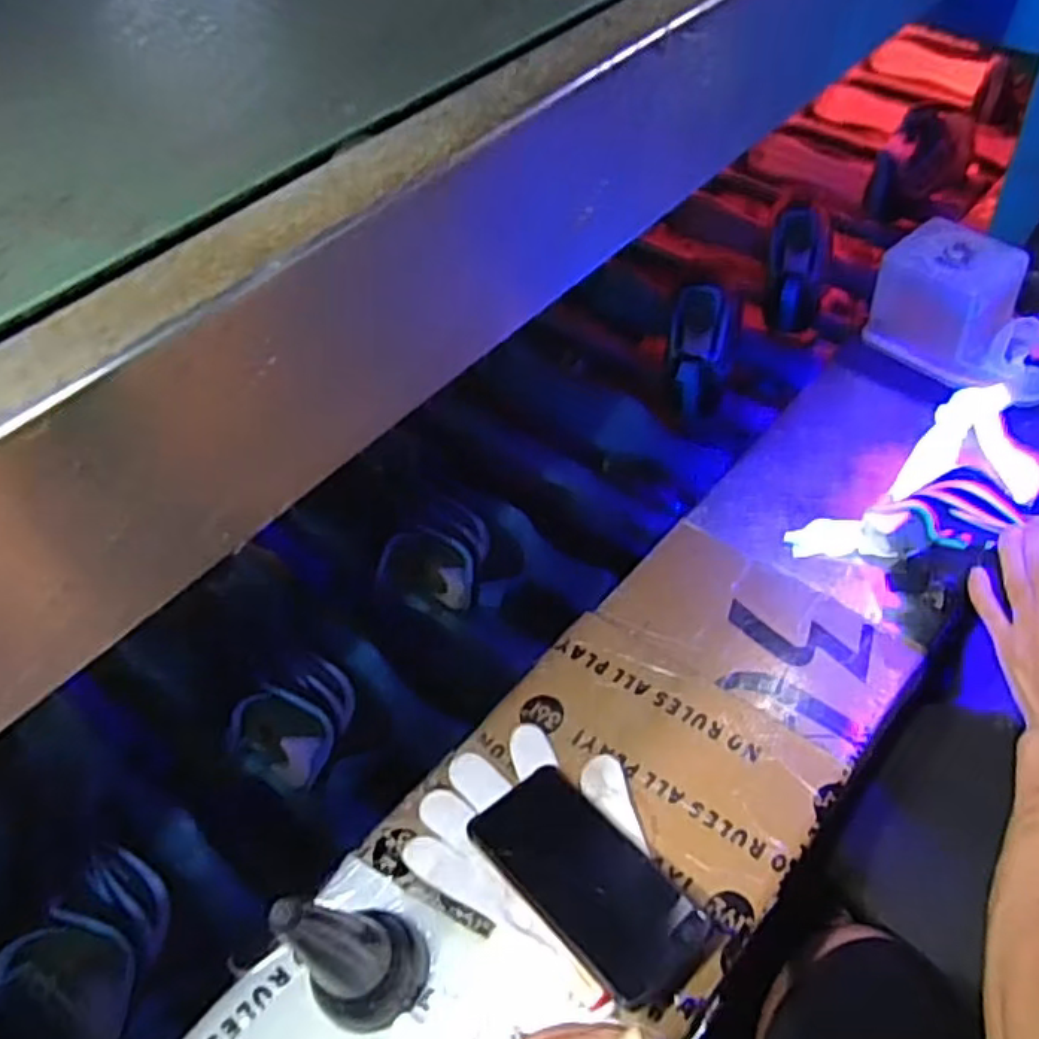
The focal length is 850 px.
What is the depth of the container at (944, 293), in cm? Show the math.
Endpoints: (972, 229), (913, 370)
Real span ≈ 15.9 cm
Span in the image = √((972 - 913)² + (370 - 229)²) = 153 px
Depth = focal length × real span / span in the image = 850 × 15.9 / 153 = 88.3 cm
